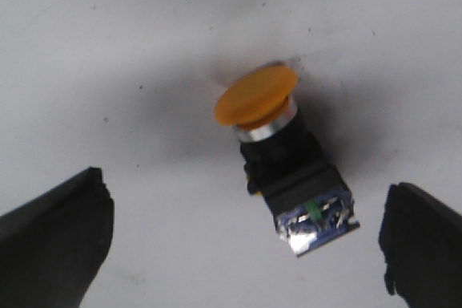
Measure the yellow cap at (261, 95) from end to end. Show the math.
Actual size ≈ 3.8 cm
Opposite edges: (219, 123), (295, 73)
Apparent size = √((295 − 219)² + (123 − 73)²) = 91 px
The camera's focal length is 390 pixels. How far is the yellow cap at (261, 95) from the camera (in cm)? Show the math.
Distance from the camera = focal length × actual size ÷ apparent size = 390 × 3.8 ÷ 91 = 16.3 cm
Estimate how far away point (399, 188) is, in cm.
10.7
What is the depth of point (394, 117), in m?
0.196
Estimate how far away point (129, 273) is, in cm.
20.9
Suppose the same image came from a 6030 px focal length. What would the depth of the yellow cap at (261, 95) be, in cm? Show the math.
Distance from the camera = focal length × actual size ÷ apparent size = 6030 × 3.8 ÷ 91 = 251.8 cm
